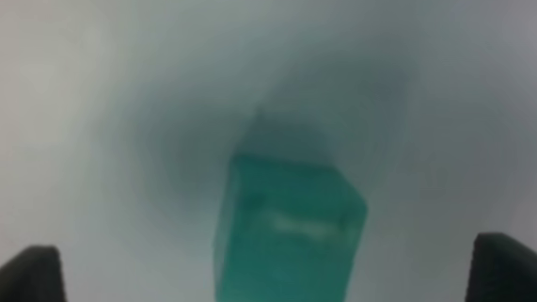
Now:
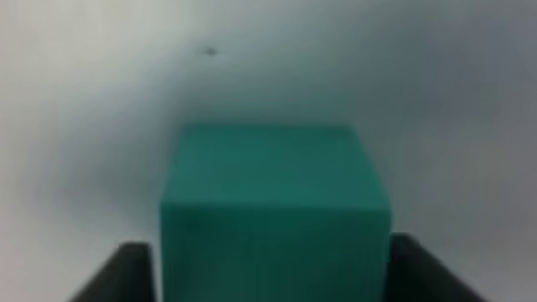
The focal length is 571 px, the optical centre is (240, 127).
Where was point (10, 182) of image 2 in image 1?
[128, 193]
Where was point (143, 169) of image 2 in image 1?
[213, 199]
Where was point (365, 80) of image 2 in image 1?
[355, 167]
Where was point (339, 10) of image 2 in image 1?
[348, 124]
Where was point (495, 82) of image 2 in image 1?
[426, 181]
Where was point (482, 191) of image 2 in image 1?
[412, 246]
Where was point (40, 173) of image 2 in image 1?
[149, 191]
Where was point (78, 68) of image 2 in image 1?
[191, 130]
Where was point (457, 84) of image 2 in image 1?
[406, 178]
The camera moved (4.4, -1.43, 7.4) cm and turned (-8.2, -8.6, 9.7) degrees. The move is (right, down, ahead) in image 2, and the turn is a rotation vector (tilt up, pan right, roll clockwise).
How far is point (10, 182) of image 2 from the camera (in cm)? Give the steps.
Match in image 1: (128, 193)
Lens distortion: small
With the camera's turn undone = (128, 193) rotated by (8.2, 8.6, -9.7) degrees = (221, 121)
Shift in x = 221 - 10 = 211 px
Pixels from centre = 221 - 240 = -19 px
Depth = (focal length × move right - pixels from centre × move ahead) / shift = (571 × 4.4 - (-19) × 7.4) / 211 = (2512.4 - (-140.6)) / 211 = 2653 / 211 = 12.6 cm
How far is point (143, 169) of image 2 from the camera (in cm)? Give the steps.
Match in image 1: (213, 199)
Lens distortion: small
With the camera's turn undone = (213, 199) rotated by (8.2, 8.6, -9.7) degrees = (304, 114)
Shift in x = 304 - 143 = 161 px
Pixels from centre = 304 - 240 = 64 px
Depth = (focal length × move right - pixels from centre × move ahead) / shift = (571 × 4.4 - 64 × 7.4) / 161 = (2512.4 - 473.6) / 161 = 2038.8 / 161 = 12.7 cm
